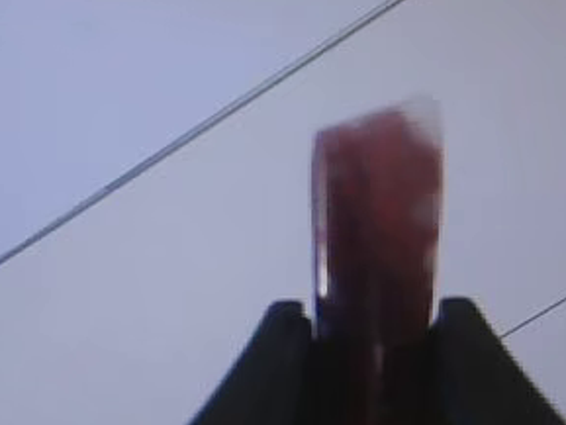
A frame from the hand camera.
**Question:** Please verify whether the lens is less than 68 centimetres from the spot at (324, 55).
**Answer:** nope

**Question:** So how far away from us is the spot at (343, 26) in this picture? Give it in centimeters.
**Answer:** 102.5

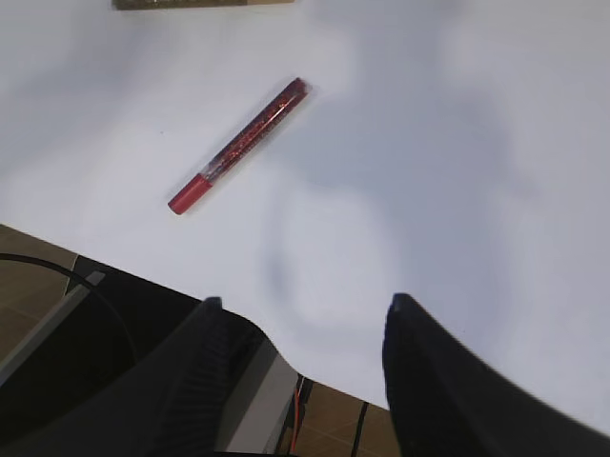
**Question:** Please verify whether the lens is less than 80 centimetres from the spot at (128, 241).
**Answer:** yep

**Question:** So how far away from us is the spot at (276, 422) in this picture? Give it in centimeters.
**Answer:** 81.4

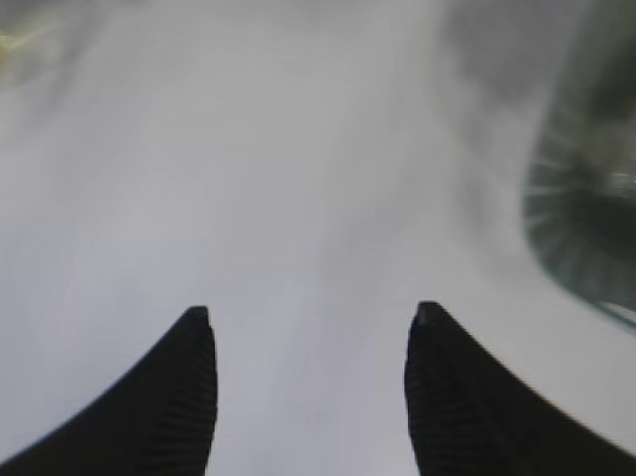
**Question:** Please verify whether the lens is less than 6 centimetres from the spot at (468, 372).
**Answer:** nope

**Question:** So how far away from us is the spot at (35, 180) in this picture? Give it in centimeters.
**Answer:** 41.7

